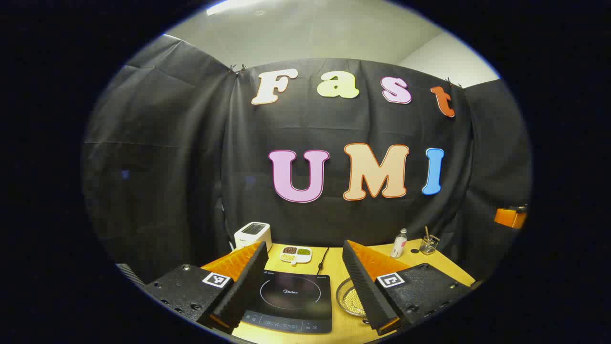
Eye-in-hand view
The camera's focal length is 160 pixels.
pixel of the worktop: column 336, row 267
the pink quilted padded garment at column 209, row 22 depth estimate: Not found
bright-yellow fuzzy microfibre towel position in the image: Not in this picture
